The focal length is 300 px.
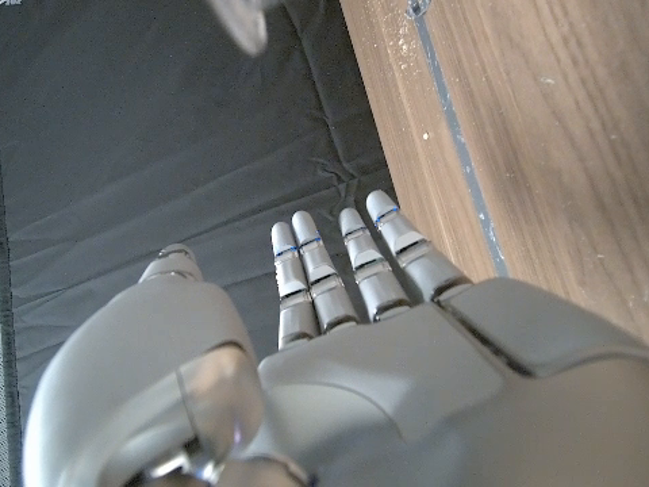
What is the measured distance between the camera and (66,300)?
0.56 m

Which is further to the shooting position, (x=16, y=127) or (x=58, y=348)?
(x=16, y=127)

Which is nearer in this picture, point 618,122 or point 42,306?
point 618,122

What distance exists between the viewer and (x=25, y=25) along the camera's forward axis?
27.07 inches

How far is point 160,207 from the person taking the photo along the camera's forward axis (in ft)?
1.87

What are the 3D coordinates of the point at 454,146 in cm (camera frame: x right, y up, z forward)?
(10.9, 7.6, 27.4)

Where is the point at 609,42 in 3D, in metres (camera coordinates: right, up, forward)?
(0.107, 0.070, 0.129)

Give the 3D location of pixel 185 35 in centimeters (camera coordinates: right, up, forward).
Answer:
(-29.8, 40.6, 62.2)

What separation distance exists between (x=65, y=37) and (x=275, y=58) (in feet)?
1.76

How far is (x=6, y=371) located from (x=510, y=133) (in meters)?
0.91

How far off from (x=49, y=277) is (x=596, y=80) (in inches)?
32.59

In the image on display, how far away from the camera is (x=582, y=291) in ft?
0.58

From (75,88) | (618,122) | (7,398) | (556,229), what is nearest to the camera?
(618,122)

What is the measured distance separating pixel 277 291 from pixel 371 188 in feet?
0.76

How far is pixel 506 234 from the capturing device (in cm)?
23.2

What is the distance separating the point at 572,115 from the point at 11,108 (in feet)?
3.40

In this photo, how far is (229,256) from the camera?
0.54 m

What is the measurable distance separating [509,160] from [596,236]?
0.07 m

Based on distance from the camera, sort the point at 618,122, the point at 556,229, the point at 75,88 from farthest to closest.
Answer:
the point at 75,88 → the point at 556,229 → the point at 618,122

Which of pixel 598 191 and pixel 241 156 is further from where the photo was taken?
pixel 241 156

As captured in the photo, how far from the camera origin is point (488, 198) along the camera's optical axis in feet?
0.80

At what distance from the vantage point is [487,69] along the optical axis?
20.5 centimetres

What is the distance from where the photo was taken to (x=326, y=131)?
556 mm
